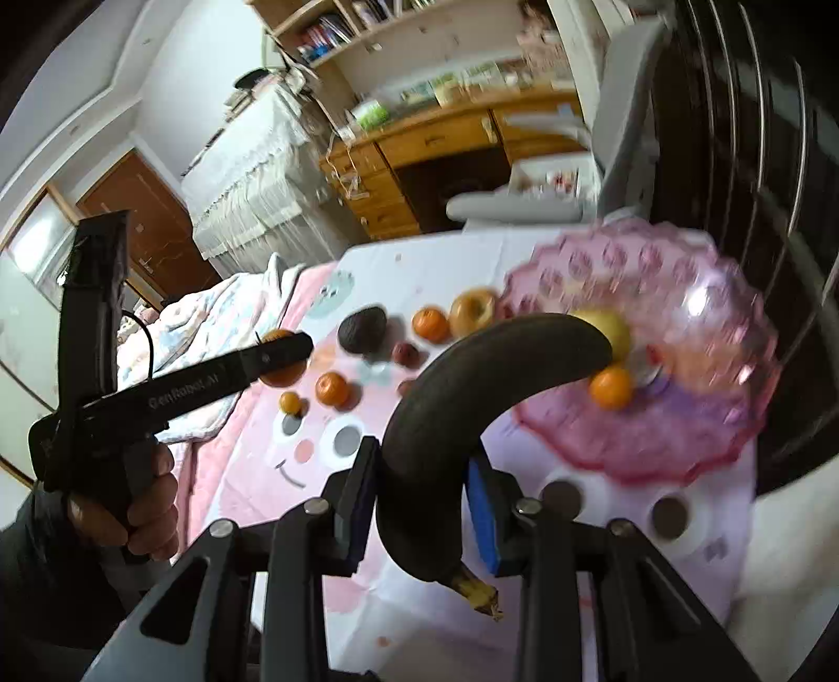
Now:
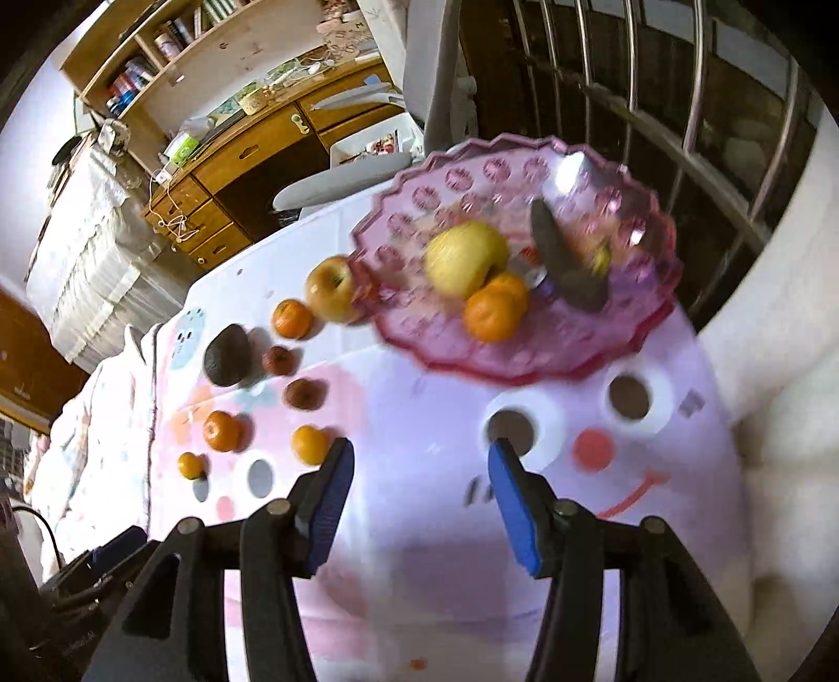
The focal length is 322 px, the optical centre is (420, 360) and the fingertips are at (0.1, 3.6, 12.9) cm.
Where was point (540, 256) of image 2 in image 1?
[659, 357]
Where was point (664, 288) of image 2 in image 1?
[739, 437]
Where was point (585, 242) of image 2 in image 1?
[702, 360]
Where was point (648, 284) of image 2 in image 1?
[733, 425]
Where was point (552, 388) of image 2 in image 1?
[609, 483]
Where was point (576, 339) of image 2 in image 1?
[649, 448]
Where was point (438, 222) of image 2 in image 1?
[584, 292]
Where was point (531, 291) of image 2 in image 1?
[636, 389]
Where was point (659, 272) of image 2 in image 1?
[748, 417]
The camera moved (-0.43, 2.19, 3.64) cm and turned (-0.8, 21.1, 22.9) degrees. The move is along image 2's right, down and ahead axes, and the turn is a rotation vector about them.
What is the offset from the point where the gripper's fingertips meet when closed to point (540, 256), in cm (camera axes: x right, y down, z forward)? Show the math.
Match in image 1: (659, 357)
Lens distortion: too large to triangulate
Depth ≈ 26.4 cm
Right of the camera ≈ 10.8 cm
Down from the camera ≈ -9.3 cm
Offset = (right, down, depth) − fingertips = (10.8, -9.3, 26.4) − (0.1, 3.6, 12.9) = (10.7, -12.9, 13.5) cm
Between the fingers? no
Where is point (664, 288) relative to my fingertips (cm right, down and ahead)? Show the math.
Match in image 1: (739, 437)
Lens distortion: too large to triangulate
Depth ≈ 17.5 cm
Right of the camera ≈ 17.2 cm
Down from the camera ≈ -5.0 cm
Offset = (right, down, depth) − fingertips = (17.2, -5.0, 17.5) − (0.1, 3.6, 12.9) = (17.1, -8.6, 4.6) cm
Between the fingers? no
